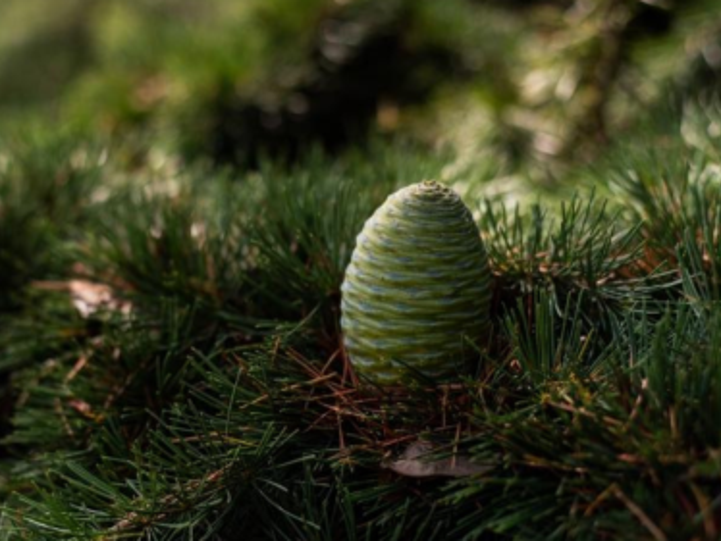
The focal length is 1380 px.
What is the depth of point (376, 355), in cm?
51.3
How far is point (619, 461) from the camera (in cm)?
43.6
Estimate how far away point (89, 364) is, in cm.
57.5
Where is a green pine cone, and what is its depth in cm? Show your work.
Position in the image: (415, 287)
Edge pixels: (396, 382), (436, 183)
Apparent span = sqrt((436 - 396)^2 + (382 - 183)^2) = 203 px
True span ≈ 7.5 cm
Depth = focal length * true span / apparent span = 1380 * 7.5 / 203 = 51.0 cm
